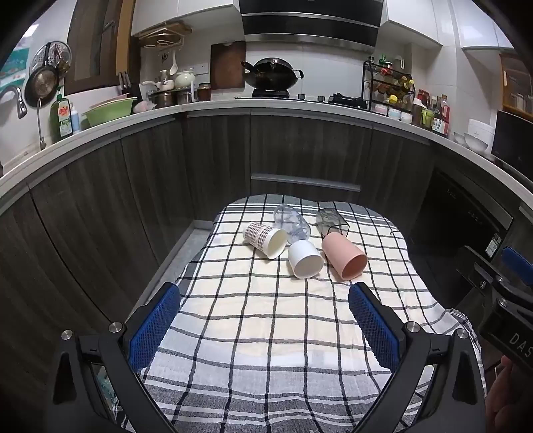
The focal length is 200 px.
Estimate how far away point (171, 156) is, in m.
0.91
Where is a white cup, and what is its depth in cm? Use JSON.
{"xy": [304, 259], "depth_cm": 39.7}
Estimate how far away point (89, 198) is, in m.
0.47
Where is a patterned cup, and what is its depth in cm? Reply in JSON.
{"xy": [264, 238], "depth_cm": 45.0}
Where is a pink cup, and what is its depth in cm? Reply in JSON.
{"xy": [343, 255], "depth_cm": 40.5}
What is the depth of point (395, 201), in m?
0.97
